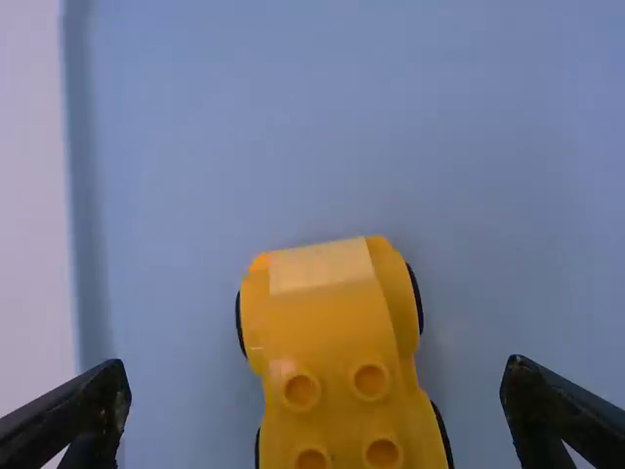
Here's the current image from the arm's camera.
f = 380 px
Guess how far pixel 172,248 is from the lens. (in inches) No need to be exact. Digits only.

6

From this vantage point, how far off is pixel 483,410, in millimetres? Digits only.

144

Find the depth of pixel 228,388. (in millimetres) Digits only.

151

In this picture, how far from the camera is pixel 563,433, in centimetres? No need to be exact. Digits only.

7

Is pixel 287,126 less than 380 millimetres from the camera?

Yes

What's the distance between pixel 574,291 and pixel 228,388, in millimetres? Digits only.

141

